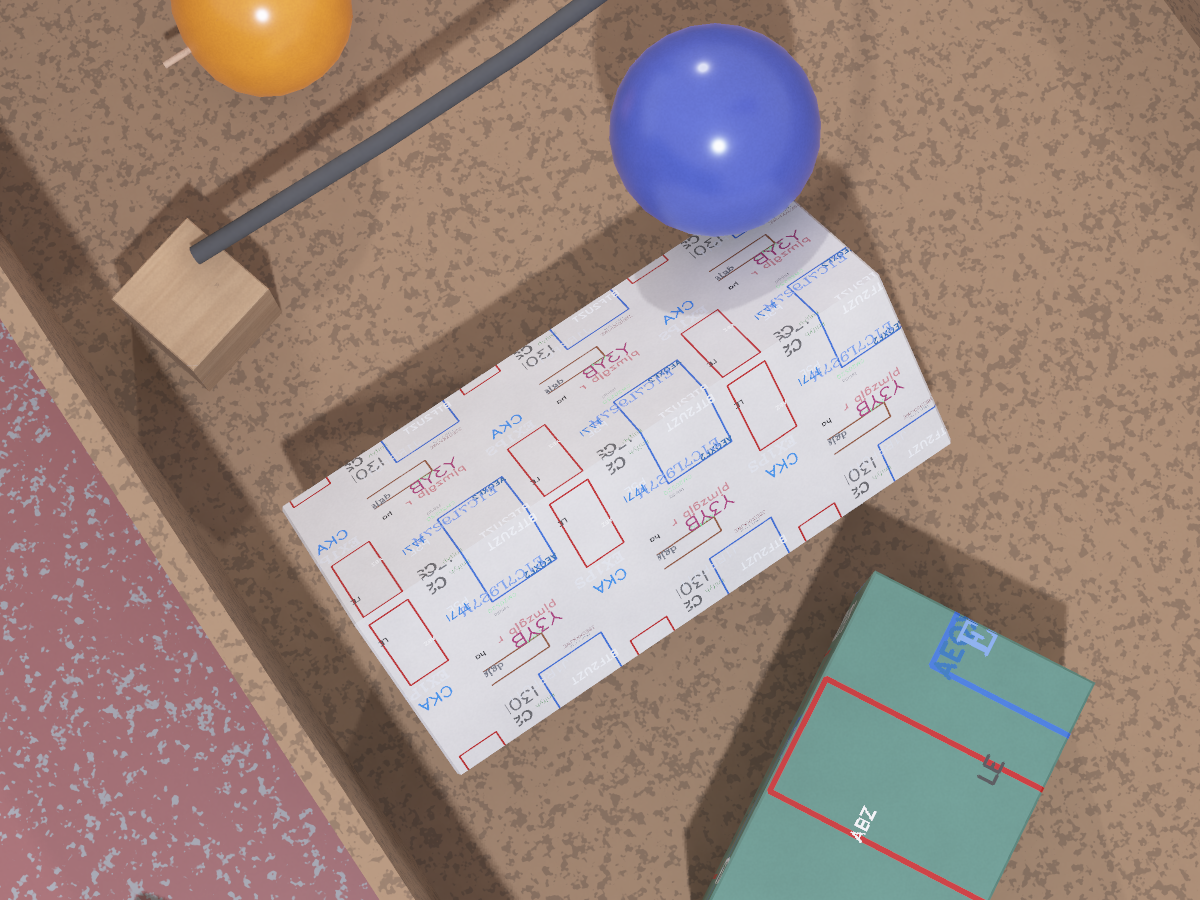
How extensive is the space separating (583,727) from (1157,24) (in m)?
0.318

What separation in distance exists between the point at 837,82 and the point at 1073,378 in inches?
5.20

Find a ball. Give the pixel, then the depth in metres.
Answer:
(715, 130), 0.789 metres

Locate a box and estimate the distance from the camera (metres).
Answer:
(620,476), 0.792 metres

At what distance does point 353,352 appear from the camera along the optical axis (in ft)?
2.940

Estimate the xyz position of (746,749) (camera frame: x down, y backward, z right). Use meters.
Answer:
(0.100, -0.873, 0.049)

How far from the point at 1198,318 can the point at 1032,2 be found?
0.126m

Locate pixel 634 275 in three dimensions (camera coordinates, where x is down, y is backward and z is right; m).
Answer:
(-0.056, -0.843, 0.011)

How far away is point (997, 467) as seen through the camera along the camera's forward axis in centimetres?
88.9

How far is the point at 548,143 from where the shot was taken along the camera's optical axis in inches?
35.77

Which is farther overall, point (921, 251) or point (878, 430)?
point (921, 251)

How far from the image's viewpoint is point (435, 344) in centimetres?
89.7

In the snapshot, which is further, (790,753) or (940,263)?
(940,263)

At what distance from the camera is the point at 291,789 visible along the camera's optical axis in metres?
0.874

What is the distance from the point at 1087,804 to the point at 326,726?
0.256 meters

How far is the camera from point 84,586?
0.886 metres

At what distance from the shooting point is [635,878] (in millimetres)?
866

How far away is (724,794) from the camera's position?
0.871 meters
